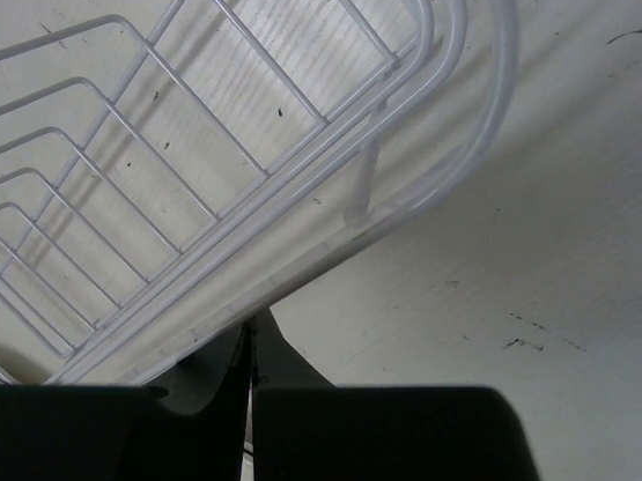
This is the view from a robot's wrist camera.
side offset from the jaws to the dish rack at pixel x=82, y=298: left: 11.5 cm
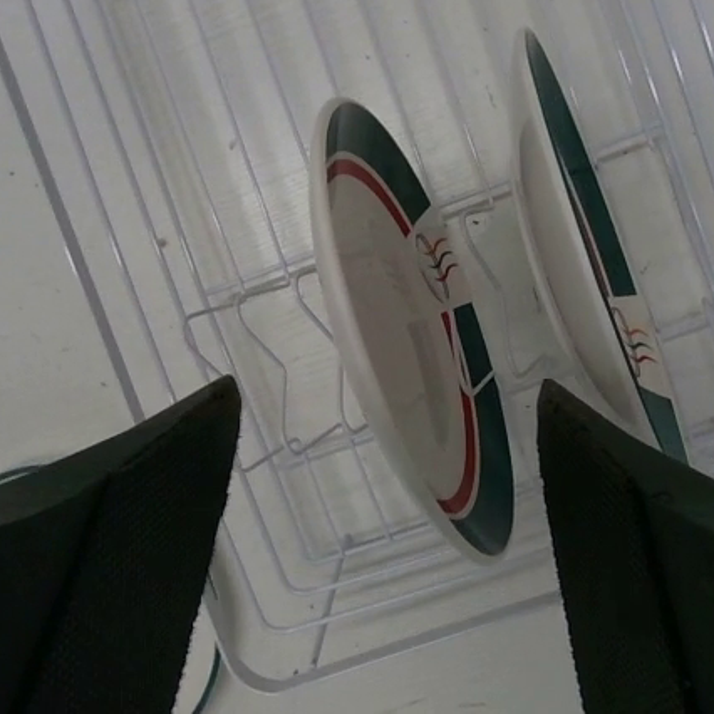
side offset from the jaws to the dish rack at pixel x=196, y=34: left: 12.6 cm
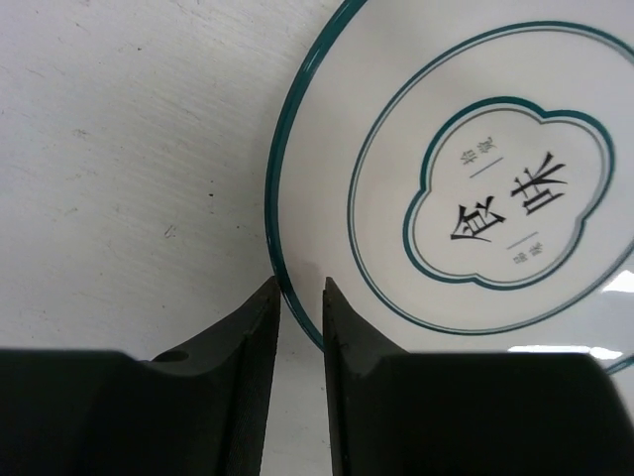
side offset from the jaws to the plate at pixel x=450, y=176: right: 6.0 cm
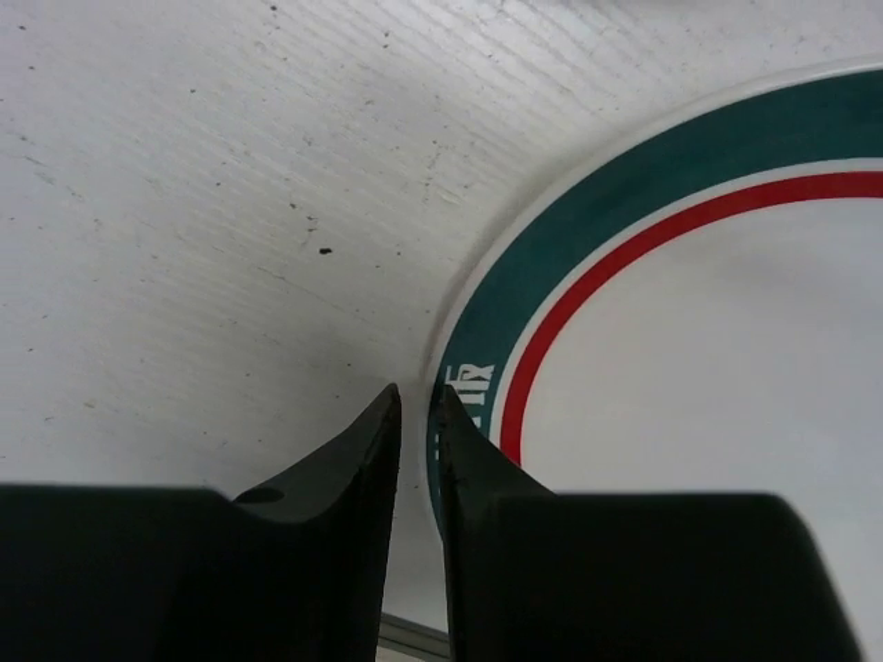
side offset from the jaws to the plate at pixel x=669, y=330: right: 7.1 cm
